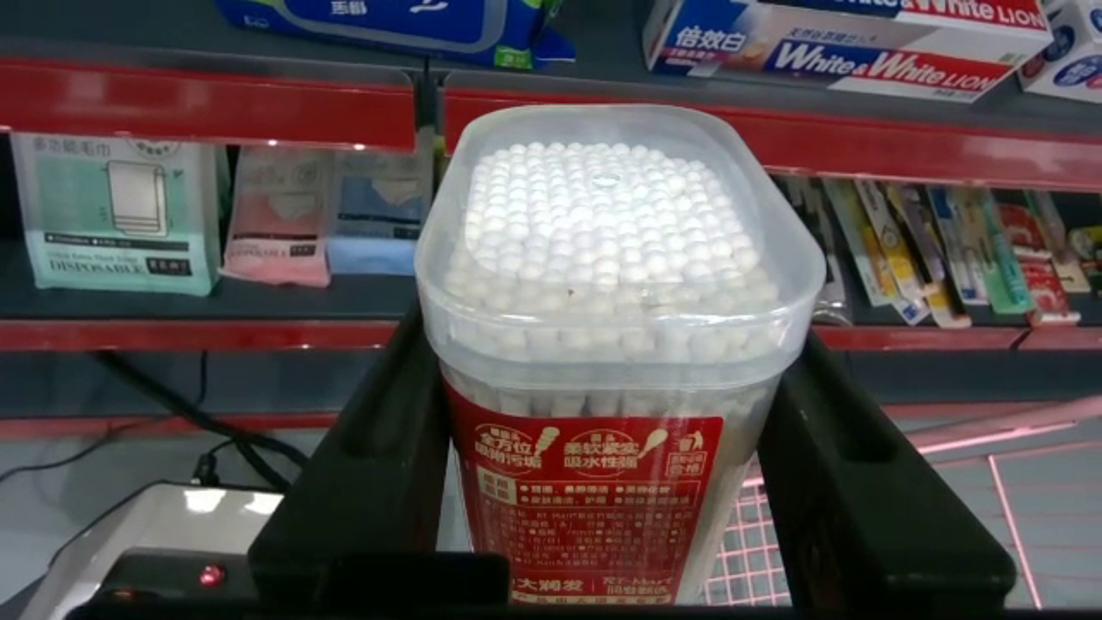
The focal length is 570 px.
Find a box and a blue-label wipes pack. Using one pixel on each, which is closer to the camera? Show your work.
Box: at (908, 49), depth ~ 32.5 cm
Blue-label wipes pack: at (491, 33), depth ~ 29.4 cm
Depths: 29.4 < 32.5
Answer: blue-label wipes pack
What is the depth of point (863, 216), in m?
0.82
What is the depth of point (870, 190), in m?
0.83
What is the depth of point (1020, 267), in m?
0.84
